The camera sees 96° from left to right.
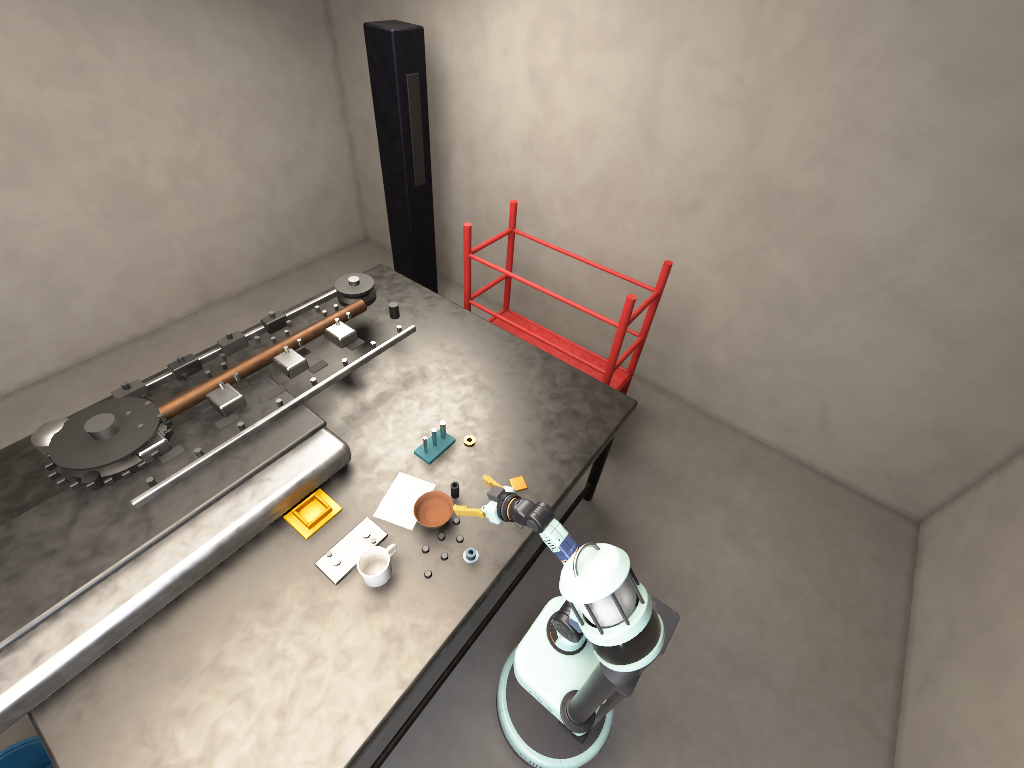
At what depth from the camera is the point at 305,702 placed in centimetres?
112.3

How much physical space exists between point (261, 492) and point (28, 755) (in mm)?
1181

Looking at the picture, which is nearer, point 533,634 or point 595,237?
point 533,634

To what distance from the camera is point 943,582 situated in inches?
81.21

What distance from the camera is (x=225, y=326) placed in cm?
326.3

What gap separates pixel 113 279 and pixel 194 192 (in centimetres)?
73.9

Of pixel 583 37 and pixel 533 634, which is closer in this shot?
pixel 533 634

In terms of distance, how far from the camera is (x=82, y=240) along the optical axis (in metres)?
2.65

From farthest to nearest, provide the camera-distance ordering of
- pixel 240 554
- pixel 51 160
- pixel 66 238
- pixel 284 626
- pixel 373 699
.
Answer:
pixel 66 238, pixel 51 160, pixel 240 554, pixel 284 626, pixel 373 699

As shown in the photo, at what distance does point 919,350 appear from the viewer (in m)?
2.08

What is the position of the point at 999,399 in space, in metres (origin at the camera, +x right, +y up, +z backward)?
(2.127, -0.068, -1.997)

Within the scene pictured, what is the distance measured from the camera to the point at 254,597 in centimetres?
128.4

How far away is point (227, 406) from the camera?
5.048ft

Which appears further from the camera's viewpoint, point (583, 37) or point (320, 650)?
point (583, 37)

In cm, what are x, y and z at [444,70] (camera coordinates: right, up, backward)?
(-41.3, 192.0, -280.4)

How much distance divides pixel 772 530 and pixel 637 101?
2.29 meters

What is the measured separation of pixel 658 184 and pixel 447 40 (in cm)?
152.8

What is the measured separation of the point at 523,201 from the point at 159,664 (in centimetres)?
279.2

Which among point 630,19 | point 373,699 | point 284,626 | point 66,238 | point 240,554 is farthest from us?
point 66,238

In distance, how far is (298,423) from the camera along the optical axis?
61.67 inches

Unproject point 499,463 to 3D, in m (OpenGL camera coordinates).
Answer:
(-0.045, -0.288, -1.659)

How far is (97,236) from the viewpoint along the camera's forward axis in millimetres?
2696

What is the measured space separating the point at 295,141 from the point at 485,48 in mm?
1639
